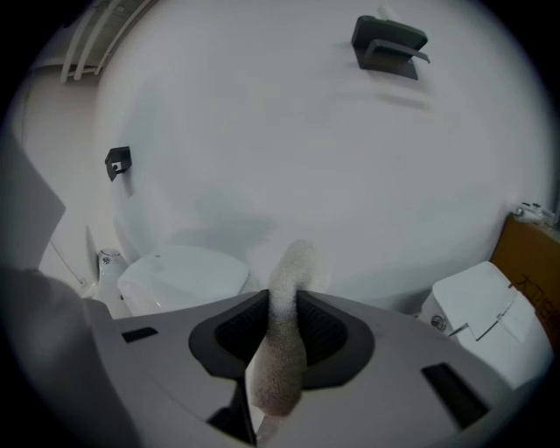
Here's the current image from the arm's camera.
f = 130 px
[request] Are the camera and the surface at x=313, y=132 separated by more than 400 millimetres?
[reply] No.
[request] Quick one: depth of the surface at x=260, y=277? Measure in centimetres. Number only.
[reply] 51.3
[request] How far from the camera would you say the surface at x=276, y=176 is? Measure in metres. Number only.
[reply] 0.358
